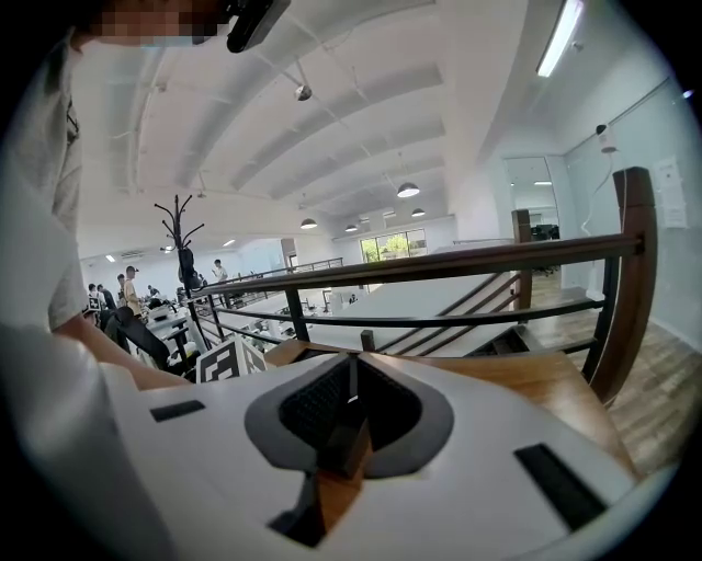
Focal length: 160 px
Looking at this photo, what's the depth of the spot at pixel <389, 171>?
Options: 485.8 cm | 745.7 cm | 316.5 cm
485.8 cm
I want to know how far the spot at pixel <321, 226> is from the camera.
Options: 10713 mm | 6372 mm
6372 mm
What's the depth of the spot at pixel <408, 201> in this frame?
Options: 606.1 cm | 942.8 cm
606.1 cm
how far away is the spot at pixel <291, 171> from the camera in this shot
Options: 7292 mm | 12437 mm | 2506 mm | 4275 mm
4275 mm
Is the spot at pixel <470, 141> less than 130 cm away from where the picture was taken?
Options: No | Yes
No
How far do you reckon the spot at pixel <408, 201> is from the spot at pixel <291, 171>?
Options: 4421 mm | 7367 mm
4421 mm
